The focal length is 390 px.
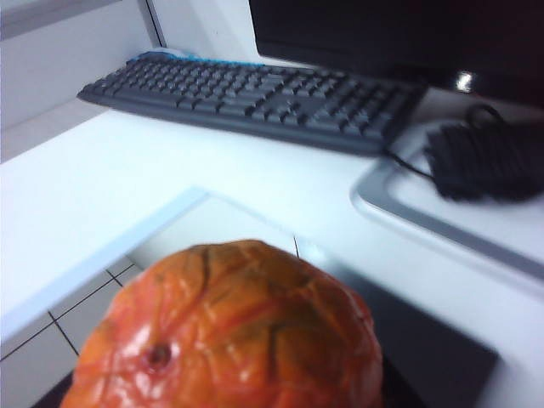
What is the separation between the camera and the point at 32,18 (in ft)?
2.012

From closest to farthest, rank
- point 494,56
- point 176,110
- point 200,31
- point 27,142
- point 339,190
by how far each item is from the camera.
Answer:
point 494,56
point 339,190
point 176,110
point 27,142
point 200,31

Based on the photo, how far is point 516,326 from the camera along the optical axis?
20.0 centimetres

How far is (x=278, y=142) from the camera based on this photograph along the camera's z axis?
0.383 m

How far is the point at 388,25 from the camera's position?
0.245m

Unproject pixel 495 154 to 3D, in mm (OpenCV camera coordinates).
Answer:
(147, -33, 261)

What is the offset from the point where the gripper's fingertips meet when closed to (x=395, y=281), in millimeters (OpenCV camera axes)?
(80, 10, 136)

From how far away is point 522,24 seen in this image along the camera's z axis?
0.195 metres

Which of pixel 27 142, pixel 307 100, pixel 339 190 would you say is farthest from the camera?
pixel 27 142

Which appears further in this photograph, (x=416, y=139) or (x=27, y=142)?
(x=27, y=142)

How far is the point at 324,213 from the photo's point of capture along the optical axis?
291mm

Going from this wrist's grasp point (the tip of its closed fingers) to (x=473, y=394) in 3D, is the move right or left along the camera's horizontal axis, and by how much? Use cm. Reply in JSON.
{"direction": "right", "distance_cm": 9.8}

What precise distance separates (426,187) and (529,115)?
97 millimetres

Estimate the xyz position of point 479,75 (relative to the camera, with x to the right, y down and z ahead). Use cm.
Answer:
(11.7, -7.4, 22.4)

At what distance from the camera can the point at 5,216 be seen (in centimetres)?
35.7

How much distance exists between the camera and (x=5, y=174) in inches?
16.58

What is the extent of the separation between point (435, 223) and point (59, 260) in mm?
276

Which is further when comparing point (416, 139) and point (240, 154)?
point (240, 154)

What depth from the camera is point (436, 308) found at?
214 millimetres

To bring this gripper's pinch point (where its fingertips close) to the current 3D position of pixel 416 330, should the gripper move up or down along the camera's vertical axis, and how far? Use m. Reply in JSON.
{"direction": "down", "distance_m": 0.030}

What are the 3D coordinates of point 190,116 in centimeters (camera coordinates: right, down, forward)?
(-9.4, -9.3, 42.1)

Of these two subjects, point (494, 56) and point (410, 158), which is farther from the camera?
point (410, 158)

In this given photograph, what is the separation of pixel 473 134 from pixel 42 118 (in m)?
0.656

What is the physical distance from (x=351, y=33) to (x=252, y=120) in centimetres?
13.9

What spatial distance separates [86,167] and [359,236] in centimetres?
29.6

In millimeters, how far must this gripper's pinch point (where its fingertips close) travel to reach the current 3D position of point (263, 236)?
183

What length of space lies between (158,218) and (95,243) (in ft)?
0.167
